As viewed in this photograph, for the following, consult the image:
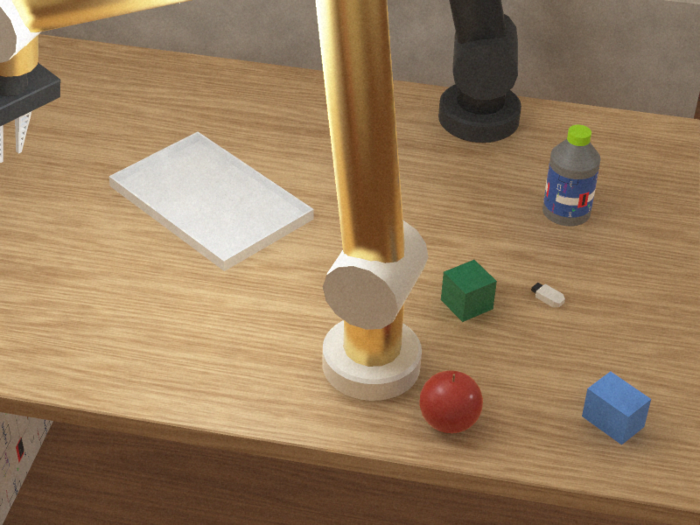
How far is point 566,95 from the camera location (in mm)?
2223

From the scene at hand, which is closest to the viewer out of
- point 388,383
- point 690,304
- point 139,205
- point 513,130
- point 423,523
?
point 388,383

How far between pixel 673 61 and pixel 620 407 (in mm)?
830

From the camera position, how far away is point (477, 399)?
1497 millimetres

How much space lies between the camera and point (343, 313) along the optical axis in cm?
149.6

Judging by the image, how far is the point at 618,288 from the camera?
172.3cm

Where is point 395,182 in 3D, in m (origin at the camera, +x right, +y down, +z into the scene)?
(0.047, -0.084, 1.410)

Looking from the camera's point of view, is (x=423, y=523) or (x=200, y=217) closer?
(x=200, y=217)

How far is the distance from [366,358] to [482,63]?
535 mm

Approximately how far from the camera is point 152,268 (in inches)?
68.04

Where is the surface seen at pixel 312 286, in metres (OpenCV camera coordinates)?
(-0.047, 0.031, 1.710)

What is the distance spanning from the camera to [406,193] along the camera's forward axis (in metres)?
1.861

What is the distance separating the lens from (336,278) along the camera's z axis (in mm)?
1467

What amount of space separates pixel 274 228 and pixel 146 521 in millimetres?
943

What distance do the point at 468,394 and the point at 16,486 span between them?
1.331 m

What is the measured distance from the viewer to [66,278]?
67.26 inches

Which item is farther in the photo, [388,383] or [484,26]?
[484,26]
